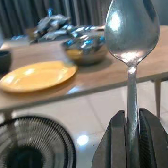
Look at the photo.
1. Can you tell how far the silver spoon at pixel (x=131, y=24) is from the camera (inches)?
5.2 inches.
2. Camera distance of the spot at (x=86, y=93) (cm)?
45.7 centimeters.
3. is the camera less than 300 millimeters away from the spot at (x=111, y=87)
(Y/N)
N.
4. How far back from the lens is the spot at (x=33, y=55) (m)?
0.807 meters.
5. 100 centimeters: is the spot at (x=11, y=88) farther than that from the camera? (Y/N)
N.
